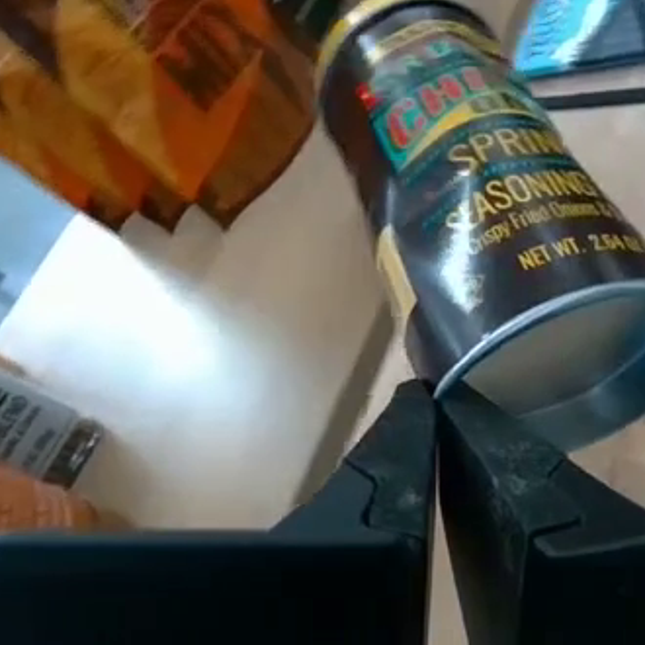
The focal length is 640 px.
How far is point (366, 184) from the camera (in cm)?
12.9
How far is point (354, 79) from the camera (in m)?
0.138
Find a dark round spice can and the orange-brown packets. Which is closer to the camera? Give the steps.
Dark round spice can: pixel (503, 235), depth ≈ 10.0 cm
Orange-brown packets: pixel (124, 79), depth ≈ 18.7 cm
Depths: 10.0 < 18.7
Answer: dark round spice can
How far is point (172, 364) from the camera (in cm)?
20.3
